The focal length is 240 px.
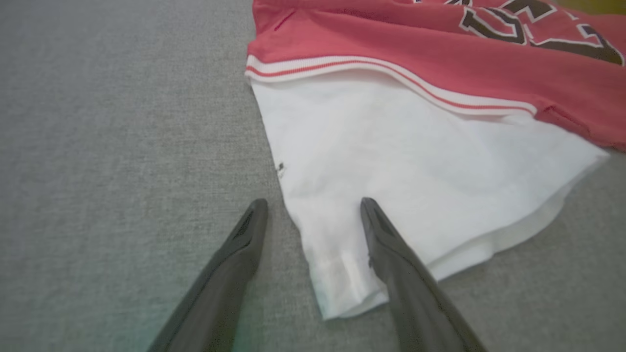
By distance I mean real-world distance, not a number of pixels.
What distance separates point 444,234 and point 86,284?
5.16 inches

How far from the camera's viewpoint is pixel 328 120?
0.116 meters

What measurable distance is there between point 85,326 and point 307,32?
17.4 centimetres

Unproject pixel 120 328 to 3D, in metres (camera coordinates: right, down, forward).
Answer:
(-0.061, 0.045, 0.073)

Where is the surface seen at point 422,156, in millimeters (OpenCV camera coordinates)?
(52, -14, 112)

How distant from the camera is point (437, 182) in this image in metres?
0.106

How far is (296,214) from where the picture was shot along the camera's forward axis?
0.095 metres

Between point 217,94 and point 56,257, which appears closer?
point 56,257

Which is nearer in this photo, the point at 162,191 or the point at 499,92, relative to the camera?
the point at 162,191

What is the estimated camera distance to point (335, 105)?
0.396 feet

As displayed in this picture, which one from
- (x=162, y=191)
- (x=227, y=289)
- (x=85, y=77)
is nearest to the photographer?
(x=227, y=289)

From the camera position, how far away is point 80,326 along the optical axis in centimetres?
7.2

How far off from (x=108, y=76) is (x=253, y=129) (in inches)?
3.50

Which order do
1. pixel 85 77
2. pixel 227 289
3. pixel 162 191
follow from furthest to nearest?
pixel 85 77 > pixel 162 191 > pixel 227 289

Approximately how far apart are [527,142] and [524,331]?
89mm

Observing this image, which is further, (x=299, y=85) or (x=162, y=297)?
(x=299, y=85)

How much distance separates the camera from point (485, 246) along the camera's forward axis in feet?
0.311

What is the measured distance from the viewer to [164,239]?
8.7cm

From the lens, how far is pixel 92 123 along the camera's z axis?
10.8 cm

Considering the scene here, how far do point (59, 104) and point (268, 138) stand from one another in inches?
4.21

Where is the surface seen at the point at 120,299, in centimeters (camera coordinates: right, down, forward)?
(-6.4, 3.8, 7.7)

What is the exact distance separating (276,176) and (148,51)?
0.118 meters

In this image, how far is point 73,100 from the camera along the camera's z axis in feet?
0.376
